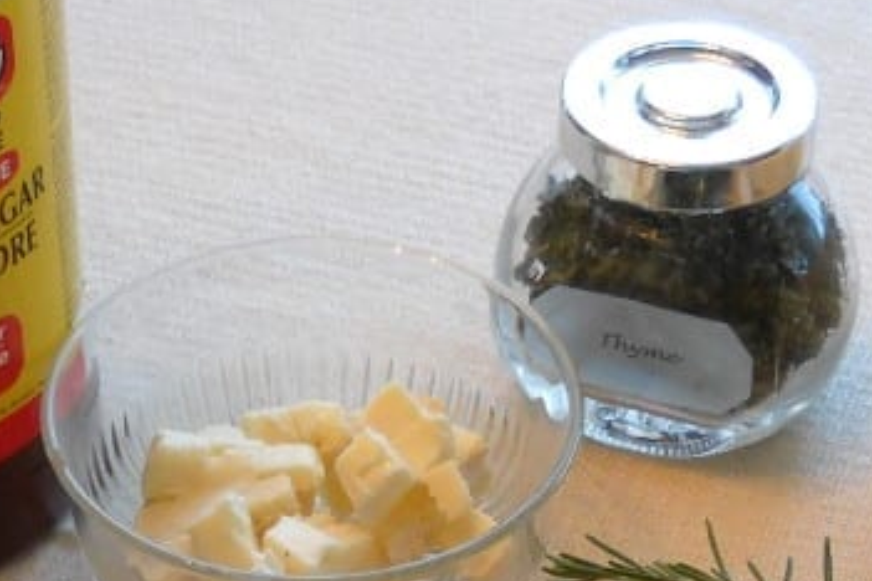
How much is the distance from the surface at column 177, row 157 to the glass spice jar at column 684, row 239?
approx. 16.2 centimeters
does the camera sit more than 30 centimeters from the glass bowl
yes
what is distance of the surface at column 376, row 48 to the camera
approx. 90.4 centimeters
